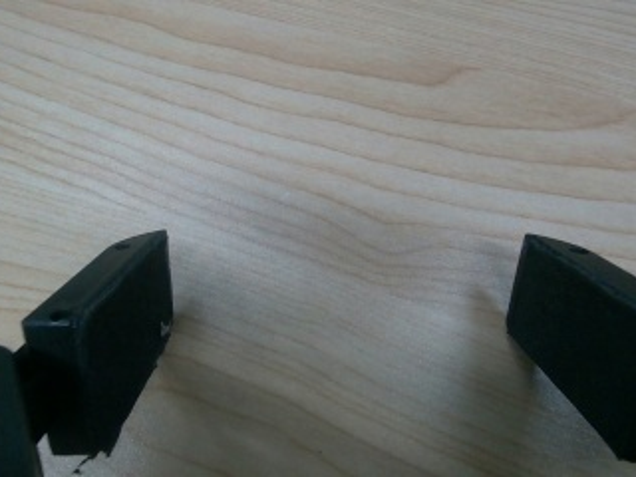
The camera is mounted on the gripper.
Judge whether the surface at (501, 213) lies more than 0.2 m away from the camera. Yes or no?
no

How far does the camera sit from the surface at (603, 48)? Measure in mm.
152

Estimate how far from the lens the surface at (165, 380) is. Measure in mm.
97

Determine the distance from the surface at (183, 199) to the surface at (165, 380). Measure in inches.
1.9

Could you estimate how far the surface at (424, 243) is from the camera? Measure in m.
0.115

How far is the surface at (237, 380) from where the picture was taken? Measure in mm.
97

